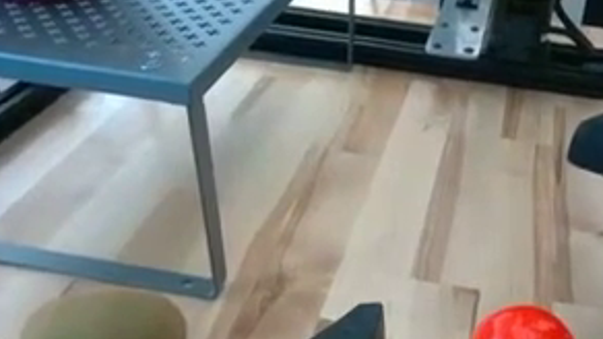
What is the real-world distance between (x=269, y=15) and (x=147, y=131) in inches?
7.24

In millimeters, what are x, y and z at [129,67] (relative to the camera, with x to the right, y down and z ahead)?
(-75, -46, 330)

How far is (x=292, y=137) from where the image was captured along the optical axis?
0.540 metres

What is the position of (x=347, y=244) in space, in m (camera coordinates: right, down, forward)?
(0.031, 0.048, 0.429)

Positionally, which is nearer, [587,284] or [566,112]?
[587,284]

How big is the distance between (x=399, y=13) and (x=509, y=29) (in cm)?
17.1

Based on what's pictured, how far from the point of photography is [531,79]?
1.961ft

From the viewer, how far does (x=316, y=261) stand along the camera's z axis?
417 mm

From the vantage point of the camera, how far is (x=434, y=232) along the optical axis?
435 millimetres

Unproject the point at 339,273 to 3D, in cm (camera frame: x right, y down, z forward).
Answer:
(2.4, 6.3, 40.7)

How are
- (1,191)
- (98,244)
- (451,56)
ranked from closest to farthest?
(98,244), (1,191), (451,56)

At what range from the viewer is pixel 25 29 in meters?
0.365

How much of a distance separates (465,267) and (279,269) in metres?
0.114

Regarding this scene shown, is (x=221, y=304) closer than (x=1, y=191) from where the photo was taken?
Yes

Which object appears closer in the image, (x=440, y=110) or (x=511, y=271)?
(x=511, y=271)

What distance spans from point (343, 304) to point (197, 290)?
0.084 meters

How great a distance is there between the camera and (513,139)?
1.739 feet

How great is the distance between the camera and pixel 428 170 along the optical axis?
19.54 inches

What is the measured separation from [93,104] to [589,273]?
0.411 meters

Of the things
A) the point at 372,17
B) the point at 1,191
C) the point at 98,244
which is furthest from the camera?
the point at 372,17

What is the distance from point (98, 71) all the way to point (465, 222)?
242mm

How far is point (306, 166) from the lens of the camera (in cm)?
50.6

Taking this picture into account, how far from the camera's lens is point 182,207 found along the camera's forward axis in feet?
1.533
